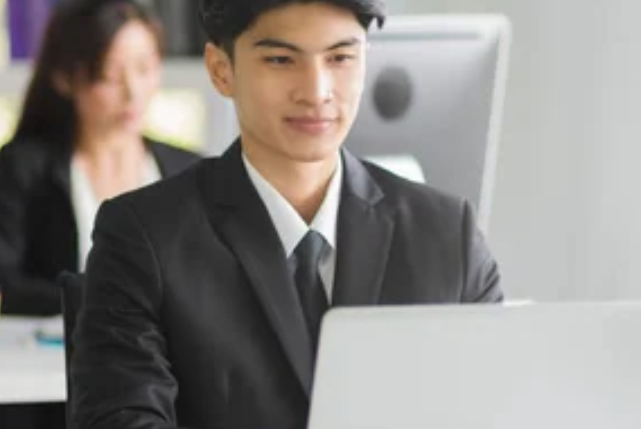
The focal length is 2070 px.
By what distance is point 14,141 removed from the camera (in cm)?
426

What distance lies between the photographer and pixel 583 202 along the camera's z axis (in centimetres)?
486

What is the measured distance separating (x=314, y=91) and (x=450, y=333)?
535 millimetres

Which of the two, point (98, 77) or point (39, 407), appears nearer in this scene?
point (39, 407)

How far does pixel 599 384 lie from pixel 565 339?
6 centimetres

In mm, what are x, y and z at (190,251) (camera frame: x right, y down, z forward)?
(-144, 41, 2301)

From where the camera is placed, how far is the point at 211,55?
2385 mm

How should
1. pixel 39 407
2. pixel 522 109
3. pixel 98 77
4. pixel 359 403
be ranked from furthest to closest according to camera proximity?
pixel 522 109 > pixel 98 77 > pixel 39 407 > pixel 359 403

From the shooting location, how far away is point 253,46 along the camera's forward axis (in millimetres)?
2293

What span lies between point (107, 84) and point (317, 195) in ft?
6.25

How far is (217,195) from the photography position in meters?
2.34

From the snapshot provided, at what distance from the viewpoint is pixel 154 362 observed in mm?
2264

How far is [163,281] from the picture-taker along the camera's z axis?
2.28 metres

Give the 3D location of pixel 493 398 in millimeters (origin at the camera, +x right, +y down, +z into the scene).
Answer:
(154, 164, 1846)

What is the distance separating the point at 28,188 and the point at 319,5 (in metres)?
2.00

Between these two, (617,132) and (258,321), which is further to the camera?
(617,132)

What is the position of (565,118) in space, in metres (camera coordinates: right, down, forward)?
(0.58, -0.23, 4.89)

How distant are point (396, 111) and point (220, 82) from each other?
0.46 m

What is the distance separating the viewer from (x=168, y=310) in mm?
2284

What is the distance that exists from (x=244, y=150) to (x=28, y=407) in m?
1.24

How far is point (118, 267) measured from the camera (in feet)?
7.53

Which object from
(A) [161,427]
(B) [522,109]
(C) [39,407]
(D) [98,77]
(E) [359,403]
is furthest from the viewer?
(B) [522,109]

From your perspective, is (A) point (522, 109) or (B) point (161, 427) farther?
(A) point (522, 109)
